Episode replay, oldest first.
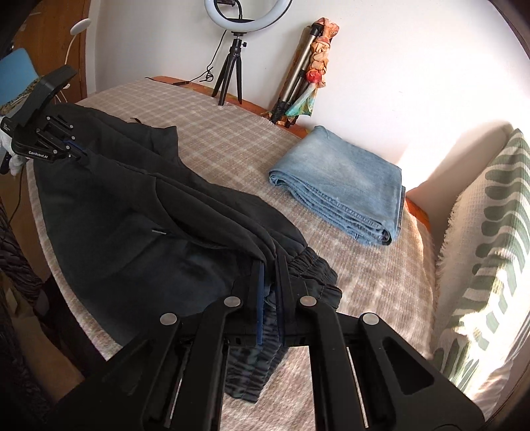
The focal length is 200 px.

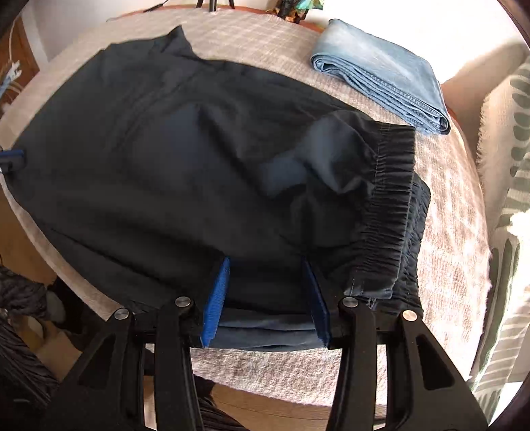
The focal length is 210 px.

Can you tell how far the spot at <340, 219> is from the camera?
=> I'd say 12.5 cm.
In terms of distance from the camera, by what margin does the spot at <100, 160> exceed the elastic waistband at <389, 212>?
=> The spot at <100, 160> is 3.2 cm farther back.
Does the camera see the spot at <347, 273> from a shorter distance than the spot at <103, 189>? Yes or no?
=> Yes.
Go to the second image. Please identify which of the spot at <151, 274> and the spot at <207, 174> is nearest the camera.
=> The spot at <151, 274> is in front.
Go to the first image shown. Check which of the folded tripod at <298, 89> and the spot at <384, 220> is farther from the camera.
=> The more distant is the folded tripod at <298, 89>.
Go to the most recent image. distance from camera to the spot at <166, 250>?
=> I'd say 12.5 cm.
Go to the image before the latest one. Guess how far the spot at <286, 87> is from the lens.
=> It's 44.4 cm away.
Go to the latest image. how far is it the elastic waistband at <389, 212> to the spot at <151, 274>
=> I get 15.3 cm.
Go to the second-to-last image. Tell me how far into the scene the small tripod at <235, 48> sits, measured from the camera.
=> The small tripod at <235, 48> sits about 41.9 cm away.
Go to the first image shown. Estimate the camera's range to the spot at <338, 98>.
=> Somewhere near 45.4 cm.
